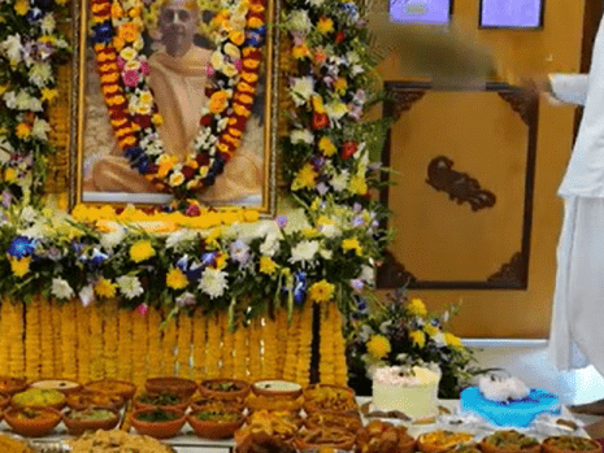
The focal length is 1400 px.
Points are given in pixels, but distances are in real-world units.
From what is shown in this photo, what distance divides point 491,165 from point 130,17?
80.0 inches

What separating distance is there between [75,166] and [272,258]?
1079 millimetres

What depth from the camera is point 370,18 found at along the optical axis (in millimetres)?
6070

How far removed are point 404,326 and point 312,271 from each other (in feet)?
2.60

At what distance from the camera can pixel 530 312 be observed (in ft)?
23.1

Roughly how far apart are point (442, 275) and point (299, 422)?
3.28 meters

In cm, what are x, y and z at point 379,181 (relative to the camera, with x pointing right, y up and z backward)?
(36, 21, -648)

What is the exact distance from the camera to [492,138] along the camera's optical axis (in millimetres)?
6838

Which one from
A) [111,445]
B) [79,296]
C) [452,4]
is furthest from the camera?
[452,4]

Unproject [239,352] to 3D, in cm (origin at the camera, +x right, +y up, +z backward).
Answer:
(-24, -48, -535)

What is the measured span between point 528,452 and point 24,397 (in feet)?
4.49

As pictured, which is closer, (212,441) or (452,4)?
(212,441)

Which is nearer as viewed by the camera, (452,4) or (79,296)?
(79,296)

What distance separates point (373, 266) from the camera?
18.3 ft

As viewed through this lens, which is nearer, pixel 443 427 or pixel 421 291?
pixel 443 427

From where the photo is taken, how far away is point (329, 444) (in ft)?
11.7

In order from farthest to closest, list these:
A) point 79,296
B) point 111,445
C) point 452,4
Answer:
point 452,4, point 79,296, point 111,445

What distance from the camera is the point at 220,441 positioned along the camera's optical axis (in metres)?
3.67

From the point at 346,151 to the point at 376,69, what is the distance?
847 millimetres

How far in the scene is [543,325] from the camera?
7068 mm

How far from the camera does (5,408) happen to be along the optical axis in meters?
3.75

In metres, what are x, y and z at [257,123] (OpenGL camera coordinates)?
(-0.19, 0.43, -5.92)

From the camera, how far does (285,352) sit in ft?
17.6
